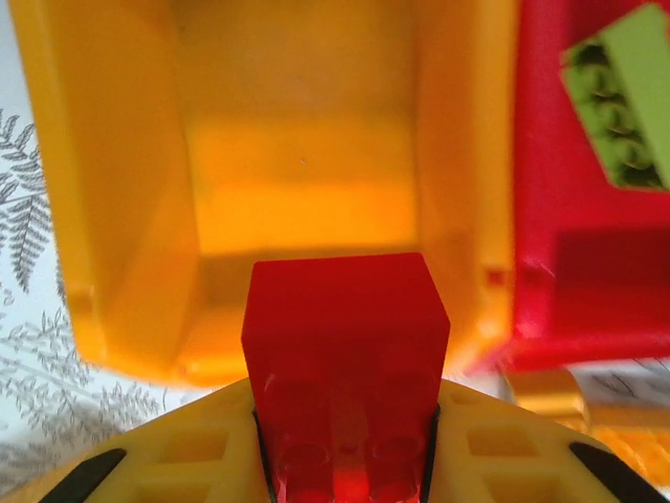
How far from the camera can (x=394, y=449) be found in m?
0.079

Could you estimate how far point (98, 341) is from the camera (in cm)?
11.3

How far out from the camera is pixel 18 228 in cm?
18.4

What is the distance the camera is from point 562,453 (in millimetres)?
60

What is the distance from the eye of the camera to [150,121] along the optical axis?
5.61 inches

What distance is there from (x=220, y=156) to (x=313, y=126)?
4.2 centimetres

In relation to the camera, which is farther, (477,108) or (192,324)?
(192,324)

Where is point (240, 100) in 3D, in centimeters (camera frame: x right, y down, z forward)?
(-4.1, -6.3, 16.9)

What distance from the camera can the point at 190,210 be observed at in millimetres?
175

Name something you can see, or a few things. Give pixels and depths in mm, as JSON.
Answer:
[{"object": "held brick", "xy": [345, 335], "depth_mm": 64}]

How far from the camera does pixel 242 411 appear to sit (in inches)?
2.98

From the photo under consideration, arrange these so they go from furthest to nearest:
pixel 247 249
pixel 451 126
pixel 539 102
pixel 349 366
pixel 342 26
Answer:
pixel 247 249 > pixel 342 26 > pixel 451 126 > pixel 539 102 > pixel 349 366

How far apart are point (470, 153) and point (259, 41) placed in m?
0.107

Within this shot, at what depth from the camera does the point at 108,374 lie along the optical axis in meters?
0.200

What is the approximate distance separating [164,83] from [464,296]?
134mm

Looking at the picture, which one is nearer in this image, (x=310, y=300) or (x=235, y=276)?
(x=310, y=300)

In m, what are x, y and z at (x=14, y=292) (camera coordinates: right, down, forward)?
(-0.153, 0.019, 0.190)

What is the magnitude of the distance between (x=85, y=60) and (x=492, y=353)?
0.141 metres
